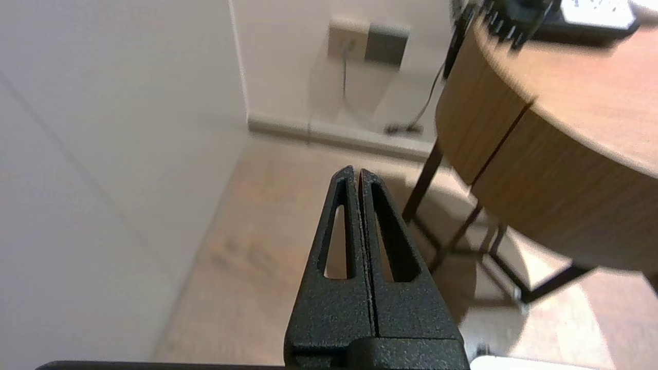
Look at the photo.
1. The point at 105,114 or the point at 225,61: which one is farther away from the camera?
The point at 225,61.
2. Say which is more distant from the camera: the point at 138,149 or the point at 196,208.
The point at 196,208.
3. How far is the point at 136,82 from me, looking through this camera?
520 mm.
4. Can you tell if the point at 209,243 is more than 600 mm away from the camera? (yes/no)
Yes.
5. Less than 330 mm between the lens and the point at 614,350? (yes/no)
No.
